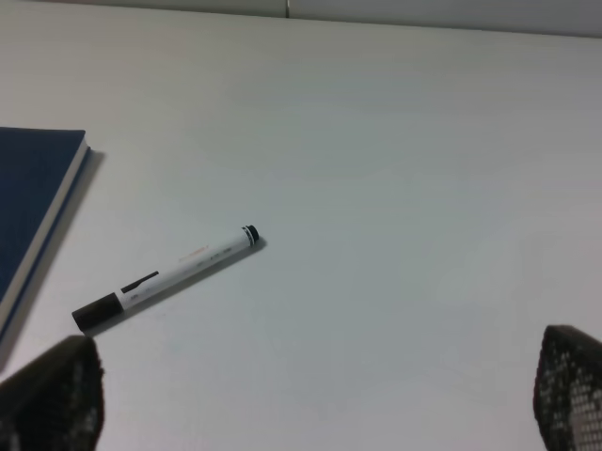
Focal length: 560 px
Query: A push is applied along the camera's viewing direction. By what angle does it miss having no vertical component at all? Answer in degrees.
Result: Approx. 49°
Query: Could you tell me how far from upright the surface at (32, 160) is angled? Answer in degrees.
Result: Approx. 89°
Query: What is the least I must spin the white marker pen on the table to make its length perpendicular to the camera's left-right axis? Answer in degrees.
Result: Approx. 57°
